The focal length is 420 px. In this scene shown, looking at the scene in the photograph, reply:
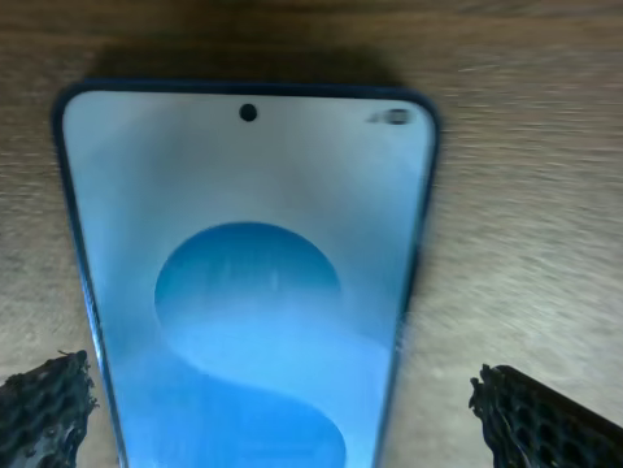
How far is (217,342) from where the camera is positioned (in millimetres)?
103

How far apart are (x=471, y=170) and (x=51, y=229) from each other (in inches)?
3.86

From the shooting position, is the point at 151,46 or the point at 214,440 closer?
the point at 151,46

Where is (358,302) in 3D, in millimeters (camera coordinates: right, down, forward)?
(11, 17, 103)

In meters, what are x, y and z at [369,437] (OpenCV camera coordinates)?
(0.017, 0.060, 0.124)

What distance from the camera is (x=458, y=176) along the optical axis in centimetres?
9.8

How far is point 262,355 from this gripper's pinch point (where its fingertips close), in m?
0.014

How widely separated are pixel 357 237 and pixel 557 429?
0.051m

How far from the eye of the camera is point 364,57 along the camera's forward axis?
0.280ft

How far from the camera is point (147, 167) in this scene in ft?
0.282

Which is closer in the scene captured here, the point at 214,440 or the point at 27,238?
the point at 27,238

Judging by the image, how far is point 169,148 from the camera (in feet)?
0.278

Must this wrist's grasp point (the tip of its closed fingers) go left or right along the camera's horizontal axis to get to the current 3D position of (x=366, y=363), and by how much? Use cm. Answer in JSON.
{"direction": "right", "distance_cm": 1.9}

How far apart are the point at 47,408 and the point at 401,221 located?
3.18 inches

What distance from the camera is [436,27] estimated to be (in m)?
0.084

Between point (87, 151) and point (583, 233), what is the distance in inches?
4.58

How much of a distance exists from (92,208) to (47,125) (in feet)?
0.064

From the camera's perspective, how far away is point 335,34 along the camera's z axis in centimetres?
8.3

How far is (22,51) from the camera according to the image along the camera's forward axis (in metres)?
0.080

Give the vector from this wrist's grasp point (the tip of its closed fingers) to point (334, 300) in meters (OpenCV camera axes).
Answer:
(0.010, -0.018, 0.007)

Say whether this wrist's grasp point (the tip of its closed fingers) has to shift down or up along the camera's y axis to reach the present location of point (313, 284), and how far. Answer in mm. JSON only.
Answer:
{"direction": "up", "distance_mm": 22}

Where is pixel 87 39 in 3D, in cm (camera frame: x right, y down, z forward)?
(-4.4, -3.8, 8.0)

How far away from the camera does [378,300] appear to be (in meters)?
0.104

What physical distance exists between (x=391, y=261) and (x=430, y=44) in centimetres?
4.7

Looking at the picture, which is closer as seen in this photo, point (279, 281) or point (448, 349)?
point (279, 281)
